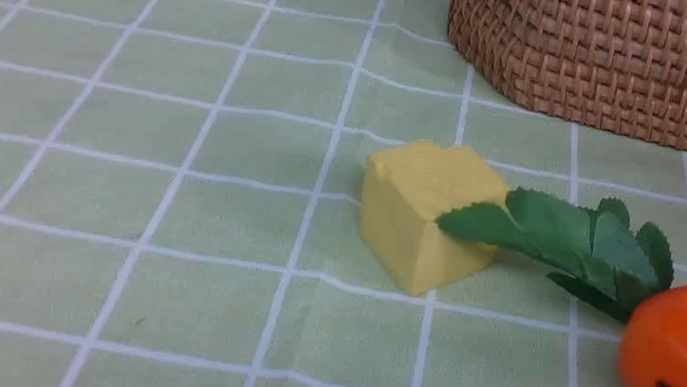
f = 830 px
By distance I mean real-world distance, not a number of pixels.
Question: Measure how far the spot at pixel <390, 194> and the spot at pixel <177, 217> are from each other. Roughly is fine. Use a full sentence.
Answer: The spot at pixel <390, 194> and the spot at pixel <177, 217> are 75 mm apart.

Question: Give an estimate of the distance between the spot at pixel <401, 87> and the spot at pixel <96, 92>. Roughly is fine. Use a full sentence.
Answer: The 3D distance between the spot at pixel <401, 87> and the spot at pixel <96, 92> comes to 119 mm.

Question: How far into the scene is the spot at pixel <177, 217>, counting from the camera? Roughly is fine. Use a full sentence.
Answer: The z-distance from the camera to the spot at pixel <177, 217> is 285 mm.

Question: If you measured straight from the spot at pixel <101, 337> to the spot at pixel <495, 256> with a ruler, what would you get? Roughly is fine. Use a full sentence.
Answer: The actual distance between the spot at pixel <101, 337> and the spot at pixel <495, 256> is close to 127 mm.

Question: If I'm looking through this camera, how far away is the spot at pixel <390, 194>? Roughly is fine. Use a full sentence.
Answer: Relative to the camera, the spot at pixel <390, 194> sits at a depth of 255 mm.

